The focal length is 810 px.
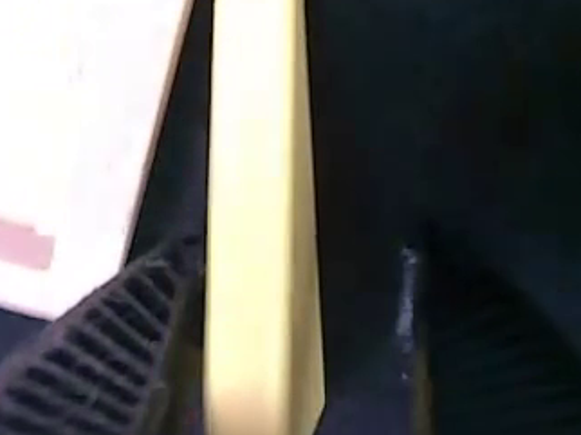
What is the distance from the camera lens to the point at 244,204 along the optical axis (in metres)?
0.11

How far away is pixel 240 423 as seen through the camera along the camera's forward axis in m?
0.11

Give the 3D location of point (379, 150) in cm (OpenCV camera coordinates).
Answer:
(1.4, -1.0, 12.3)

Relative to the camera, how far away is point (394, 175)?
12.5 cm

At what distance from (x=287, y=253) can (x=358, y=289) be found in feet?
0.11

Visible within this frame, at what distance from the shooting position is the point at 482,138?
0.12m

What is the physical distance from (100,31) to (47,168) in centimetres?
2.6

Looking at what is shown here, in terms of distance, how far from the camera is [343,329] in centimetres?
14.5

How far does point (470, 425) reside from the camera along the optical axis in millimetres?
91

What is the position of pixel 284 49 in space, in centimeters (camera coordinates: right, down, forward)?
(-0.1, -2.2, 10.6)

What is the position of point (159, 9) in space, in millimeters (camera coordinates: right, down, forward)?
(-18, -28, 109)

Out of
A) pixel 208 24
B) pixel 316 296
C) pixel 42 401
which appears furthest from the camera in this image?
pixel 316 296

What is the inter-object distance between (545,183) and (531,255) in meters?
0.01

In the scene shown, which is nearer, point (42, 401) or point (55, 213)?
point (42, 401)

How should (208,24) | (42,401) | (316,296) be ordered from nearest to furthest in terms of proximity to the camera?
(42,401)
(208,24)
(316,296)

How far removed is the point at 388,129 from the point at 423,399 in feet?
0.14

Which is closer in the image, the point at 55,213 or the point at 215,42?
the point at 215,42

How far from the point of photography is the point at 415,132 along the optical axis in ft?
0.40

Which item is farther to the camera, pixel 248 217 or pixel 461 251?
pixel 461 251

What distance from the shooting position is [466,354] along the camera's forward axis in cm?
10.2

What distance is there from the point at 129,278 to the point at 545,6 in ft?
0.23

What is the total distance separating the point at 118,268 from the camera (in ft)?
0.43
